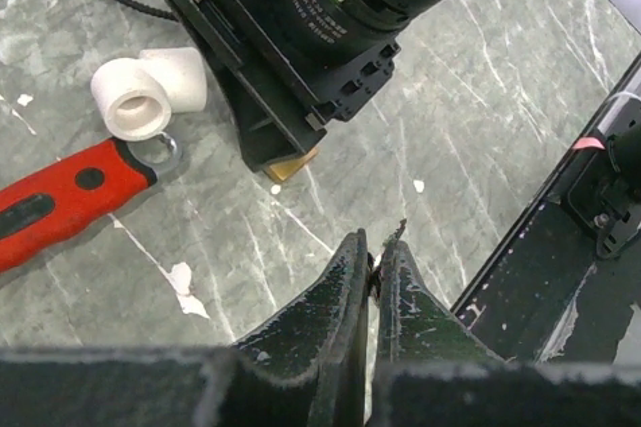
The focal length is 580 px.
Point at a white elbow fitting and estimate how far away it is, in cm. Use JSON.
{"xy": [151, 85], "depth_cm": 30.3}
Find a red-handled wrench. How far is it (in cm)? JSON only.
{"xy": [43, 209], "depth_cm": 27.5}
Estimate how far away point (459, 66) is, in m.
0.50
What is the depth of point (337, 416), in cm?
5.8
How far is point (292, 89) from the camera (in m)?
0.28
